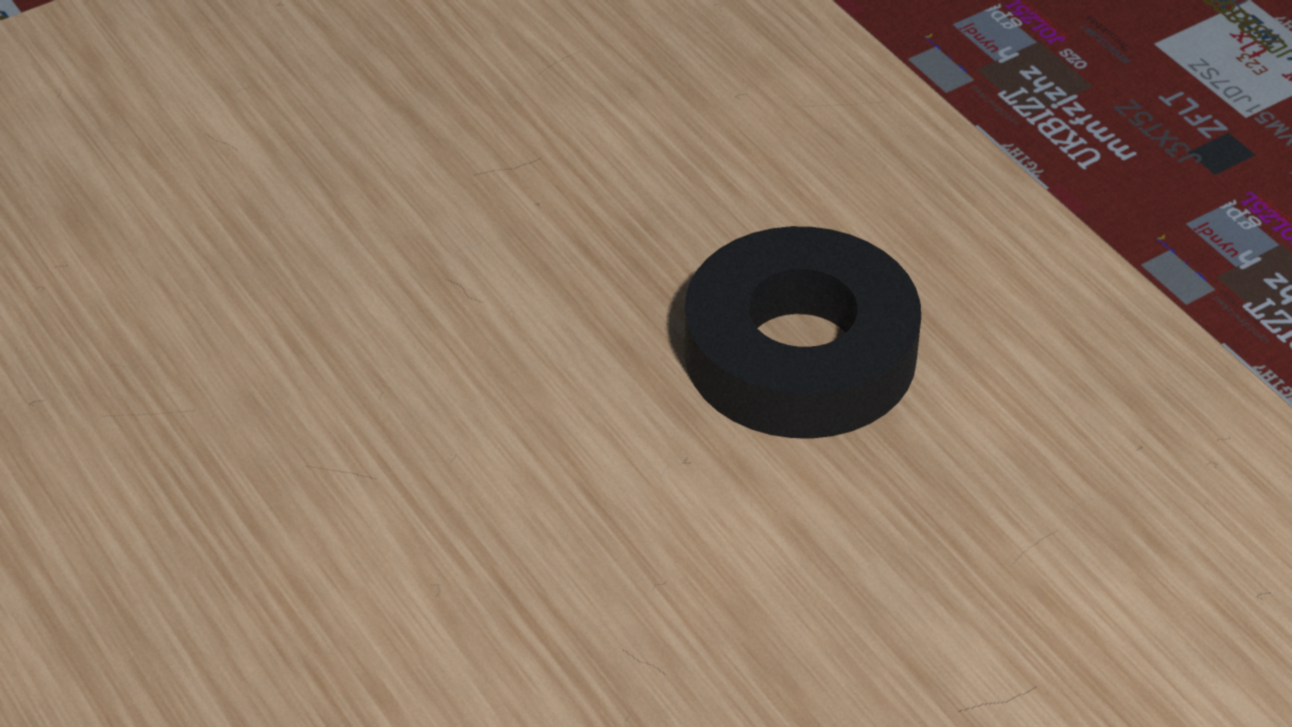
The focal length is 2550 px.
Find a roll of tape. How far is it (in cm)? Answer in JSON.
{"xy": [797, 375], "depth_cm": 72.6}
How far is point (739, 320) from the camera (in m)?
0.741
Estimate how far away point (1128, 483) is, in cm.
72.2
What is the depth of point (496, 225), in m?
0.797
